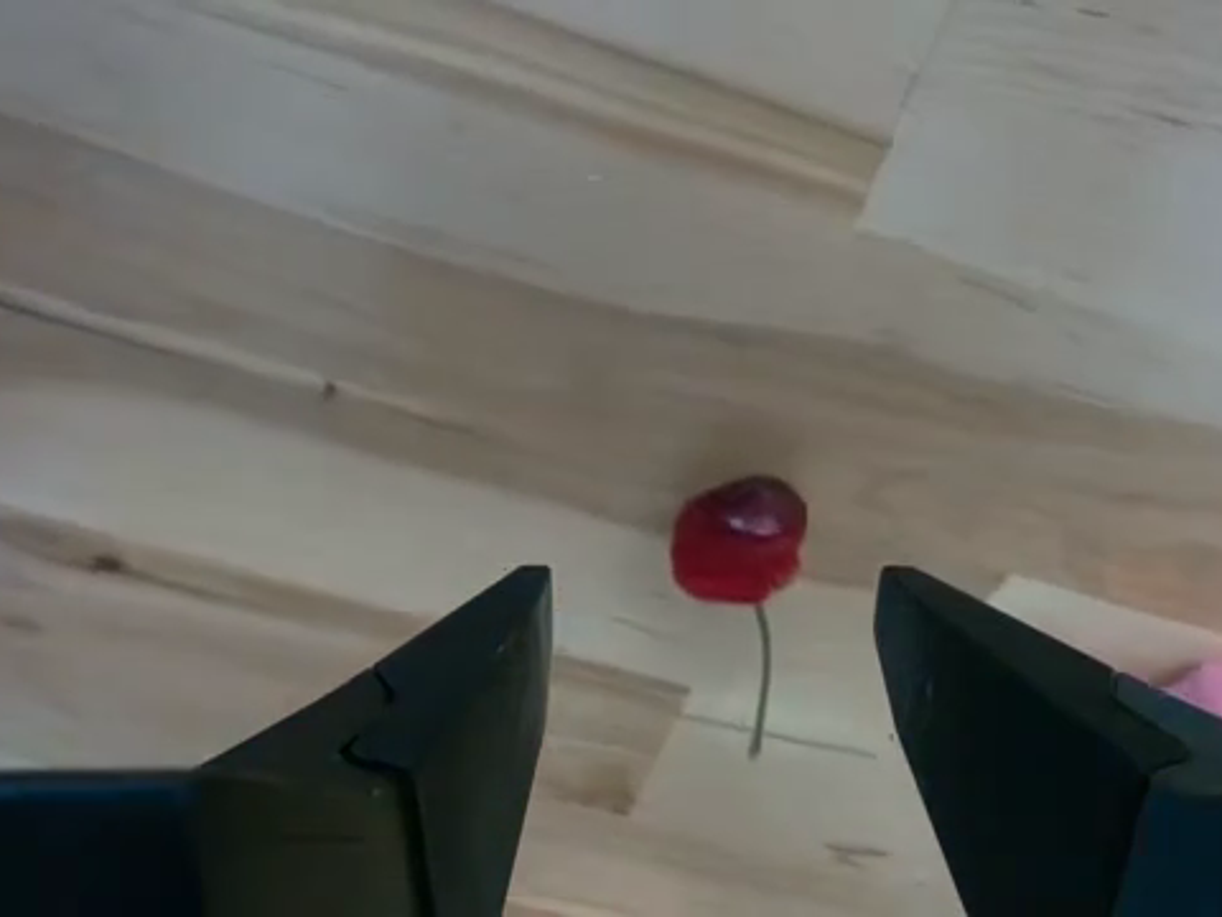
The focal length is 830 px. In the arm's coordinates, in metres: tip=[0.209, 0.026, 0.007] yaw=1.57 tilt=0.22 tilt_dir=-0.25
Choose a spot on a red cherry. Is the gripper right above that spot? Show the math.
Red cherry: pixel (742, 538)
Going straight down, the gripper lands at: (730, 560)
Error right in the image ~ 0.001 m
Error up in the image ~ 0.003 m
Image right, in the arm's axes = (cos(yaw), sin(yaw)) = (cos(1.57), sin(1.57)) = (0.001, 1.000)
Image up, in the arm's axes = (-sin(yaw), cos(yaw)) = (-1.000, 0.001)
Move = error right * image right + error up * image up = 0.001 * (0.001, 1.000) + 0.003 * (-1.000, 0.001) = (-0.003, 0.001) m
New position = tip + move = (0.209, 0.026) + (-0.003, 0.001) = (0.206, 0.027) m
Length of the move = sqrt((-0.003)**2 + 0.001**2) = 0.003 m
Lined up (within 0.02 m)? 0.003 < 0.02, so yes
